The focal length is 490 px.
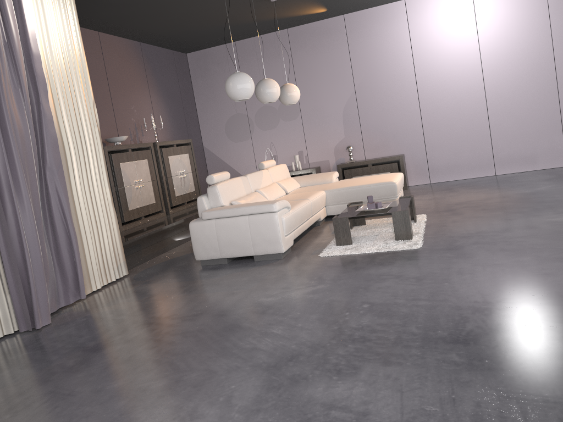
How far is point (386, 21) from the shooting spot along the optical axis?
7921 millimetres

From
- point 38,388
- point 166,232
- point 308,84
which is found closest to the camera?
point 38,388

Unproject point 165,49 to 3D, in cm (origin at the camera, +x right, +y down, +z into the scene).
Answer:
(-200, -238, 841)

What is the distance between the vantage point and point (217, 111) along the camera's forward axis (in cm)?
906

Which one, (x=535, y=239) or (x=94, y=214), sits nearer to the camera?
(x=535, y=239)

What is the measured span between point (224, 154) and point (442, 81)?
402 centimetres

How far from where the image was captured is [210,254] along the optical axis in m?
4.69

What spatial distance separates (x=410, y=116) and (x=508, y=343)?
6.21 meters

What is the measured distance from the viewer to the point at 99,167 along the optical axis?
4.69m

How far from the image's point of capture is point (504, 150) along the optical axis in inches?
301

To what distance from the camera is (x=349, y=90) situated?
8255 mm

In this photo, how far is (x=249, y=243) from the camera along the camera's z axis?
179 inches

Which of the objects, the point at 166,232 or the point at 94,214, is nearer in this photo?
the point at 94,214

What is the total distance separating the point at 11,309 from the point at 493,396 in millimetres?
3291

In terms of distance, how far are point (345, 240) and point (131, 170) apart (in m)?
3.23

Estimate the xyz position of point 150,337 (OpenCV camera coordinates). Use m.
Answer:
(-0.81, 0.94, 3.02)

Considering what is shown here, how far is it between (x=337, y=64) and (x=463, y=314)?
20.7 ft

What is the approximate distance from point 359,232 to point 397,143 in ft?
11.5

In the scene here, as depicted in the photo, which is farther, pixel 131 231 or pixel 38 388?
pixel 131 231

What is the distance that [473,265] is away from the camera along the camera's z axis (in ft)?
11.1

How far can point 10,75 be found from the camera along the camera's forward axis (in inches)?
145

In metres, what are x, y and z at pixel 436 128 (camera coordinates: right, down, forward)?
(2.52, -0.94, 7.91)

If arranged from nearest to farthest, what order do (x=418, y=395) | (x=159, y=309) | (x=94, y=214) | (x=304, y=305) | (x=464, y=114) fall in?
(x=418, y=395) → (x=304, y=305) → (x=159, y=309) → (x=94, y=214) → (x=464, y=114)
